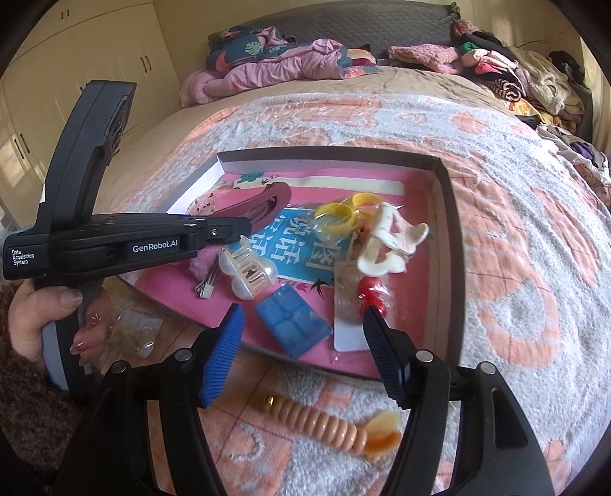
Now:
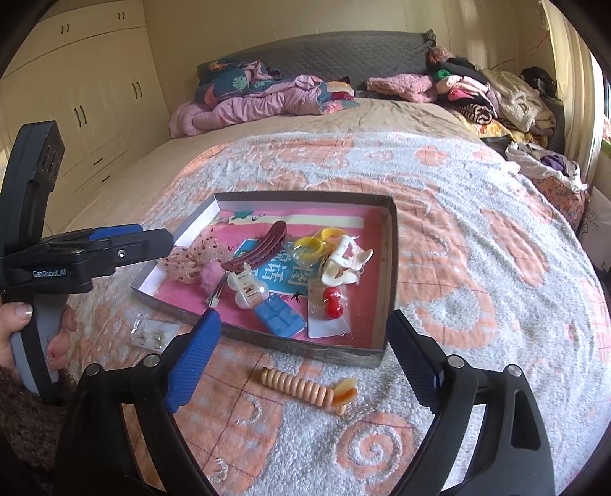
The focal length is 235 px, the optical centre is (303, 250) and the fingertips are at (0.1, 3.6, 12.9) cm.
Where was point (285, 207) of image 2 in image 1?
[303, 167]
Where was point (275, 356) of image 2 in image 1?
[284, 375]
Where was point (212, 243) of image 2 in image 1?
[210, 211]
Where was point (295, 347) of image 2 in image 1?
[314, 365]
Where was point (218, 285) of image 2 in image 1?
[211, 267]
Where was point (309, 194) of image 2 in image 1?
[334, 150]
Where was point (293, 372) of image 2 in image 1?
[310, 400]
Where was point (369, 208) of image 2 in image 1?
[410, 171]
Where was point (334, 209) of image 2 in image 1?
[366, 171]
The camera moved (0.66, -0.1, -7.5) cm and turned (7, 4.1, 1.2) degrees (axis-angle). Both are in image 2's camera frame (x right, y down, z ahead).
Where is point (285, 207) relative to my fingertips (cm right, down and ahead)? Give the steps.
Same point in image 1: (303, 167)
Lens distortion: small
Corrected for the turn = (303, 167) rotated by (-7, -4.1, -1.2) degrees = (285, 198)
Shift in y = 198 − 207 = -9 px, too small to triangulate
Depth by eye ≈ 36.8 cm
Right of the camera = (x − centre x) × depth ÷ focal length = (285 − 303) × 36.8 ÷ 235 = -2.8 cm
Down from the camera = (y − centre y) × depth ÷ focal length = (207 − 250) × 36.8 ÷ 235 = -6.7 cm
From the fingertips = (right, down, depth) − fingertips = (-2.8, -6.7, 36.8) − (0.1, 3.6, 12.9) = (-2.9, -10.3, 23.9) cm
Is that point where the fingertips would close? no
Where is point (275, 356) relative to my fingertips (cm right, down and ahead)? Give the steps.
Same point in image 1: (284, 375)
Lens distortion: large, but it has little effect on this depth
Corrected for the turn = (284, 375) rotated by (-7, -4.1, -1.2) degrees = (268, 417)
Shift in y = 417 − 356 = 61 px
Pixels from centre = 417 − 250 = 167 px
Depth = (focal length × move down − pixels from centre × move ahead) ÷ shift = (235 × (-0.1) − 167 × (-7.5)) ÷ 61 = (-23.5 − (-1252.5)) ÷ 61 = 1229 ÷ 61 = 20.1 cm
Right of the camera ≈ -2.6 cm
Down from the camera ≈ 9.9 cm
From the fingertips = (right, down, depth) − fingertips = (-2.6, 9.9, 20.1) − (0.1, 3.6, 12.9) = (-2.7, 6.3, 7.2) cm
Is that point where the fingertips would close? no
